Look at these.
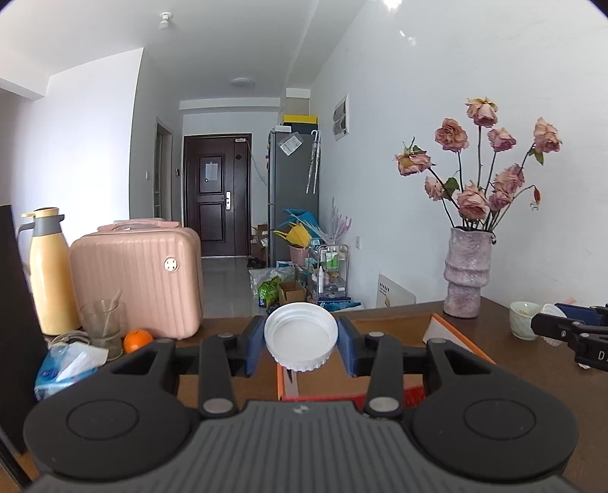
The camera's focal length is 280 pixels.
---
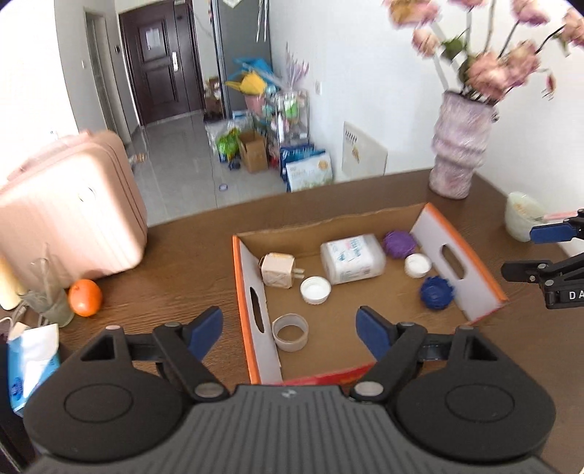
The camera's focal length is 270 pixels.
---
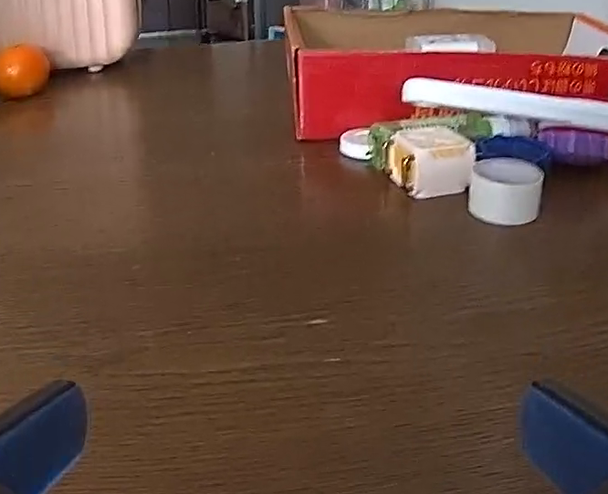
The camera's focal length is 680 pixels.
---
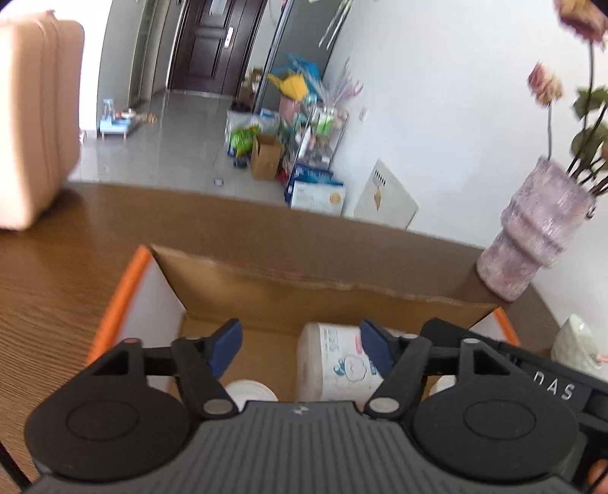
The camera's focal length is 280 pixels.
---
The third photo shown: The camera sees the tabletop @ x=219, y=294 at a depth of 32.1 centimeters.
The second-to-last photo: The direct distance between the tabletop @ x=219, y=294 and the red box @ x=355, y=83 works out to 23.1 centimeters.
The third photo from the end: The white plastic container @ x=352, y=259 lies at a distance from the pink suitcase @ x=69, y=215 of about 42.9 centimeters.
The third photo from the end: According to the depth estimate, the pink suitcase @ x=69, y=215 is 31.2 centimeters from the camera.
